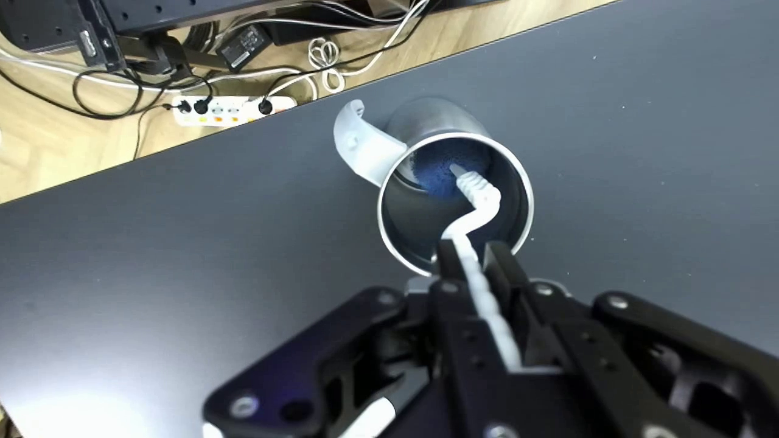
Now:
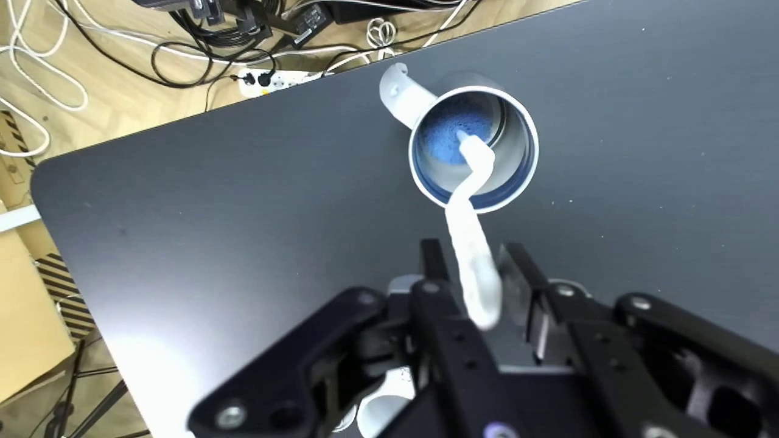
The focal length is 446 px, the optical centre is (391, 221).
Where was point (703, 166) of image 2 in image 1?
[664, 195]
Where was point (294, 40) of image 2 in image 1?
[230, 65]
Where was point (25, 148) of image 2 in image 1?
out of view
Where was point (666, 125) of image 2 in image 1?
[625, 155]
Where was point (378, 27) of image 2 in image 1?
[320, 47]
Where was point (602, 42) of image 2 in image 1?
[554, 72]
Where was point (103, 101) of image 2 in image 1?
[20, 137]
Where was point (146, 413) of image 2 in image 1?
out of view
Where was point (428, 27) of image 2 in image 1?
[372, 45]
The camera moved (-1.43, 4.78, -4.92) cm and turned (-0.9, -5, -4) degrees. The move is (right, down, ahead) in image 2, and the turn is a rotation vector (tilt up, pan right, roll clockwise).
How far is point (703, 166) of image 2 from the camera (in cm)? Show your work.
In image 1: (664, 195)
Lens distortion: small
Corrected for the turn = (664, 195) rotated by (0.9, 5, 4) degrees = (722, 208)
Disparity in y = 208 - 166 = 42 px
Pixels from centre = 208 - 221 = -13 px
Depth = (focal length * move down - pixels from centre * move ahead) / disparity = (446 * 4.78 - (-13) * (-4.92)) / 42 = (2131.88 - 63.96) / 42 = 2067.92 / 42 = 49.2 cm
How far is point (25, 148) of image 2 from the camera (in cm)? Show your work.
In image 1: out of view, so can't triangulate
Depth ≈ 143.5 cm
